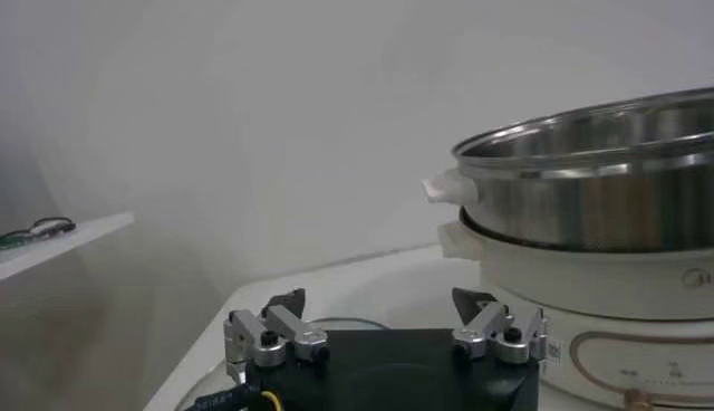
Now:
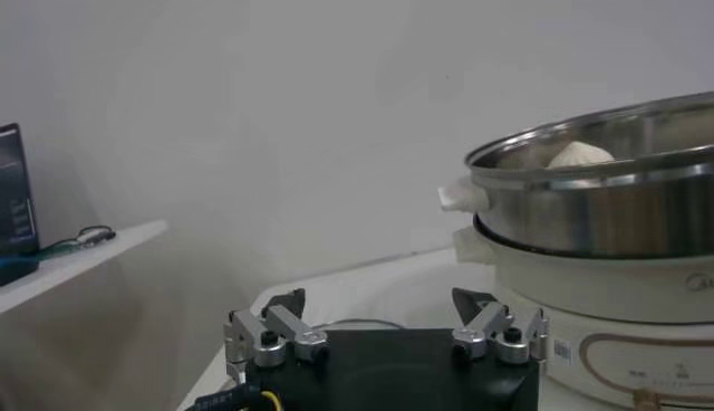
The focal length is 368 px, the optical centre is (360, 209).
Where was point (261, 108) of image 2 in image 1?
[239, 96]
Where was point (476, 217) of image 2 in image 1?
[463, 210]
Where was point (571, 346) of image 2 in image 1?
[561, 345]
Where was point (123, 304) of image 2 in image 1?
[85, 301]
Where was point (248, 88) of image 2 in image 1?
[225, 75]
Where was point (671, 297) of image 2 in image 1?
[666, 293]
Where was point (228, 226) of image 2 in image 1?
[201, 219]
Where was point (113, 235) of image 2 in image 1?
[72, 226]
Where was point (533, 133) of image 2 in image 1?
[523, 127]
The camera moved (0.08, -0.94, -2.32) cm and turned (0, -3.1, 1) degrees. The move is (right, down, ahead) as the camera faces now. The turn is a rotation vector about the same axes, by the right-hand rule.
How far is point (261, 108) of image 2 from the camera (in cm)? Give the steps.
Same point in image 1: (239, 96)
Lens distortion: small
Corrected for the turn = (239, 96) rotated by (0, 3.1, -1) degrees = (259, 100)
Shift in y = 100 - 108 = -8 px, too small to triangulate
Depth by eye: about 70.1 cm
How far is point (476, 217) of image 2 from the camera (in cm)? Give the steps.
Same point in image 1: (463, 210)
Lens distortion: small
Corrected for the turn = (463, 210) rotated by (0, 3.1, -1) degrees = (485, 208)
Shift in x = 485 - 476 = 9 px, too small to triangulate
Depth by eye: about 39.6 cm
